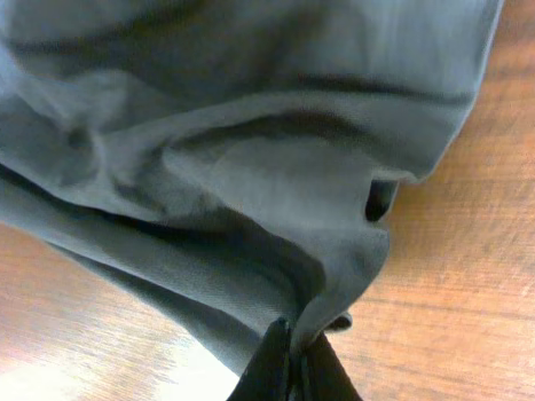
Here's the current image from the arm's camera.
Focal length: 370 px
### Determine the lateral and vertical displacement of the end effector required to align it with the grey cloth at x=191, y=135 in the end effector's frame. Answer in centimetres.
4.4 centimetres to the left; 3.2 centimetres up.

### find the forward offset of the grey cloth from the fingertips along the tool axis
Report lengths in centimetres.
8.5 centimetres.

